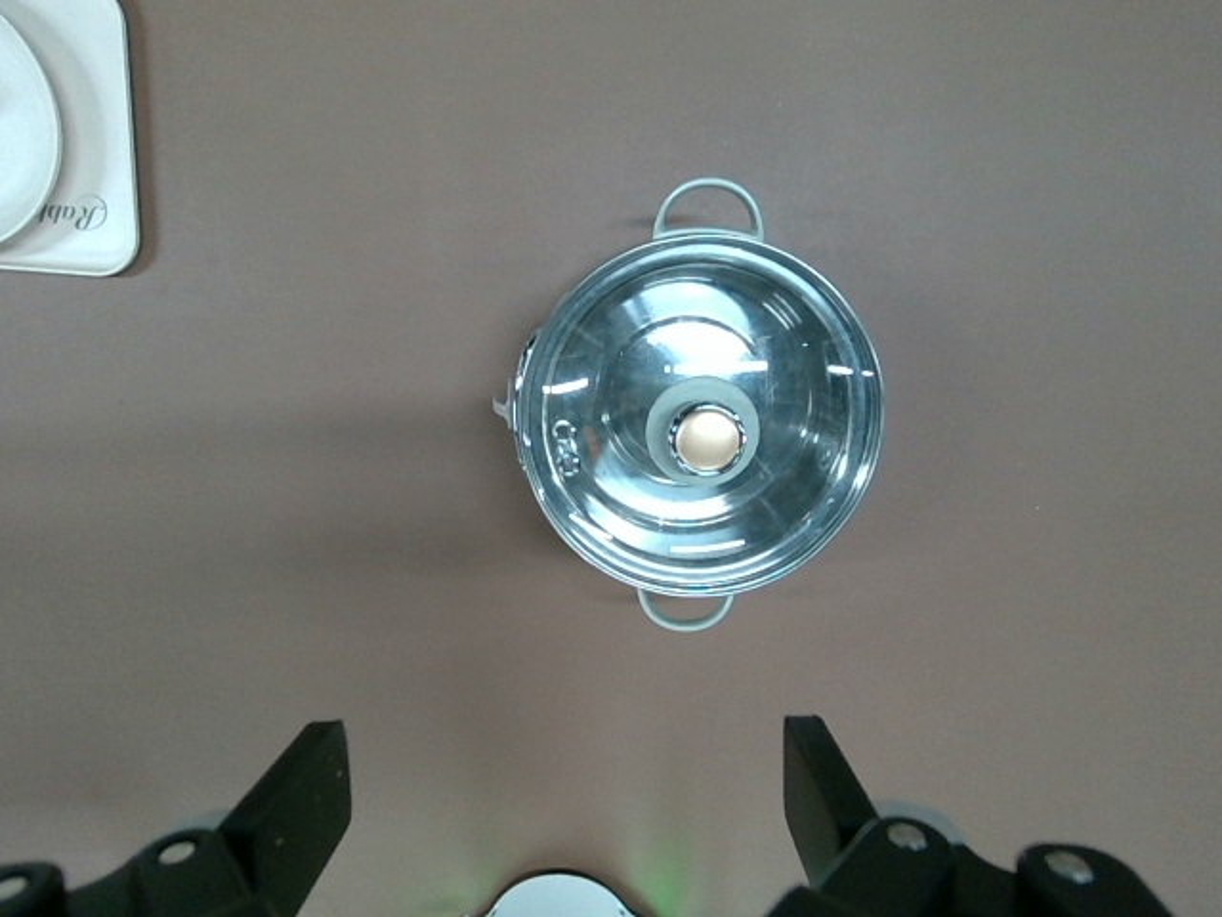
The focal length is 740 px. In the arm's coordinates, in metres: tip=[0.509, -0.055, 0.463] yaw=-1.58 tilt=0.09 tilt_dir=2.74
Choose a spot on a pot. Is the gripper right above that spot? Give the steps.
Pot: pixel (694, 405)
Where the gripper would land: (614, 434)
Offset right in the picture ≈ 0.051 m
Offset up in the picture ≈ 0.035 m
Picture right, in the arm's axes = (cos(yaw), sin(yaw)) = (cos(-1.58), sin(-1.58)) = (-0.009, -1.000)
Picture up, in the arm's axes = (-sin(yaw), cos(yaw)) = (1.000, -0.009)
Move = offset right · picture right + offset up · picture up = 0.051 · (-0.009, -1.000) + 0.035 · (1.000, -0.009) = (0.035, -0.051) m
Target = tip + move = (0.509, -0.055) + (0.035, -0.051) = (0.544, -0.106) m
Distance to move = √(0.035² + (-0.051)²) = 0.062 m
Lined up (within 0.02 m)? 0.062 ≥ 0.02, so no
